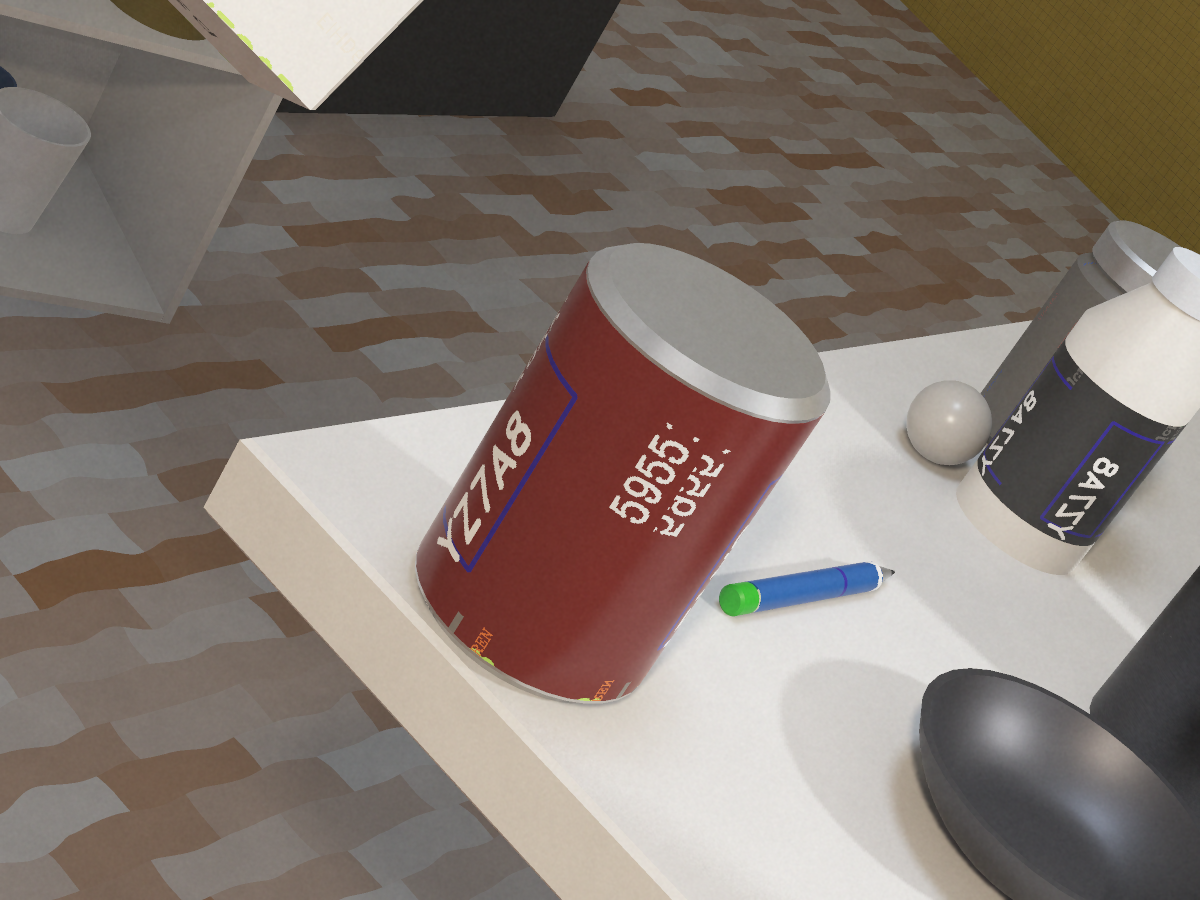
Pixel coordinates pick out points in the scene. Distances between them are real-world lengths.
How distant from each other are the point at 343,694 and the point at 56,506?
0.270 meters

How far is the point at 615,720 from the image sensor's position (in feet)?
2.047

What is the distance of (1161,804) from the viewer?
0.697 meters

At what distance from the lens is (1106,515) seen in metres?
0.842

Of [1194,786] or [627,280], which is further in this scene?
[1194,786]

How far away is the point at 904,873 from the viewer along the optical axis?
636mm

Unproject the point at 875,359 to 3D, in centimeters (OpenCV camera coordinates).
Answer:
(11.5, -3.8, 93.6)

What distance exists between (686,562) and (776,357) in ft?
0.194

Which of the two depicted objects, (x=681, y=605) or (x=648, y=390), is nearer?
(x=648, y=390)

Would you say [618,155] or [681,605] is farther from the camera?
[618,155]

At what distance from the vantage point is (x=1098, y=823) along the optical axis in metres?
0.698

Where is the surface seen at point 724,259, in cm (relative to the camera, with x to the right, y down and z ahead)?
(16.0, -24.5, 289.2)

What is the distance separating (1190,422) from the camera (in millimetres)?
1075

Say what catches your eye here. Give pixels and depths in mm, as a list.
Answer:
- bottle [1092,423]: 819 mm
- pen [801,588]: 721 mm

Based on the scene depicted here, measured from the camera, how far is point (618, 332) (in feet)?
1.859

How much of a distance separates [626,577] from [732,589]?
0.115 metres

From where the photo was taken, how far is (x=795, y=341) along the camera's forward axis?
60.7cm

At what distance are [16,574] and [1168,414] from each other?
107.5 centimetres
